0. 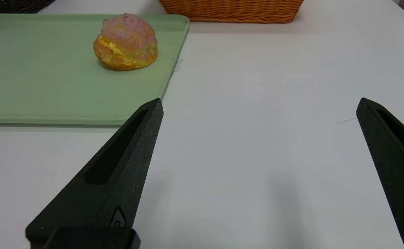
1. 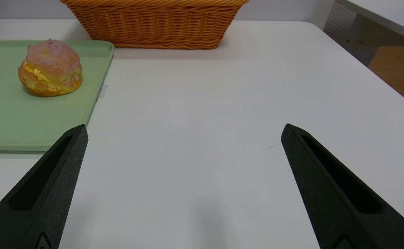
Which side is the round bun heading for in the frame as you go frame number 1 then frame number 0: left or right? right
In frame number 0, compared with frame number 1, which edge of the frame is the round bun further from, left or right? left
